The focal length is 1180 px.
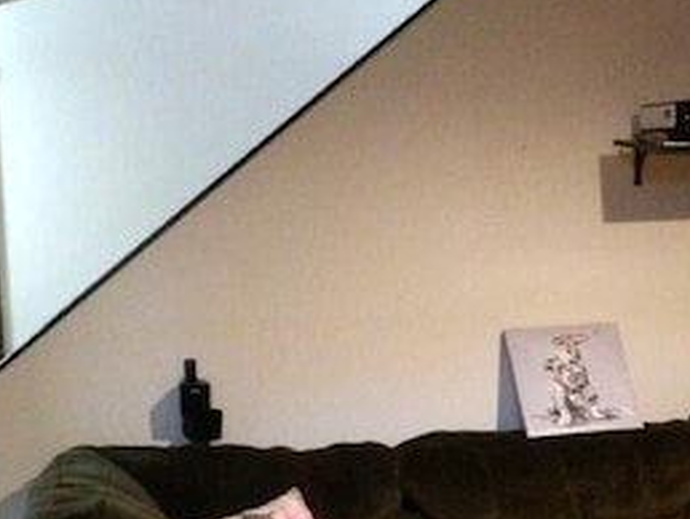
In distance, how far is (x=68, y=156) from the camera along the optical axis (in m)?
4.67

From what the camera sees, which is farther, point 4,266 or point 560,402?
point 4,266

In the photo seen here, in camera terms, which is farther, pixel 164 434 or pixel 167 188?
pixel 167 188

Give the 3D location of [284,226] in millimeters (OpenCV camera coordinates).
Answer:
(-175, -95, 3632)

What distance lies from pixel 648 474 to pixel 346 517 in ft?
3.01

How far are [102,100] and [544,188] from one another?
1.81 m

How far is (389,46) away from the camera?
146 inches

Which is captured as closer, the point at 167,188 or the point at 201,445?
the point at 201,445

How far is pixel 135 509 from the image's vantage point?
2.61 m

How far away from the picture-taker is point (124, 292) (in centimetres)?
354

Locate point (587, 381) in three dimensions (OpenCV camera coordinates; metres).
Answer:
(0.76, 0.38, 3.67)

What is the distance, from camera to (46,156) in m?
4.66

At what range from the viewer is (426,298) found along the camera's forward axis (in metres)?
3.71

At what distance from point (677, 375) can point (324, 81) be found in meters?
1.79

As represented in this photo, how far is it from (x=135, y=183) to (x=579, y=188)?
1784 mm

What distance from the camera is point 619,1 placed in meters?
3.82

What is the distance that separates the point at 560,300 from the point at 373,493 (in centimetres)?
95

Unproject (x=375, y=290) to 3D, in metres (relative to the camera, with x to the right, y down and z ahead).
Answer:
(0.10, 0.10, 3.68)

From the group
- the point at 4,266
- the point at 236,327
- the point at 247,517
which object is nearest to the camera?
the point at 247,517

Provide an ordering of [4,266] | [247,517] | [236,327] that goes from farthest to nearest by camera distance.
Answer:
[4,266] → [236,327] → [247,517]

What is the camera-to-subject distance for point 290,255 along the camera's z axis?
363 cm

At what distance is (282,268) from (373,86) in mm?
619

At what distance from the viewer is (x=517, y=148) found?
12.3 feet
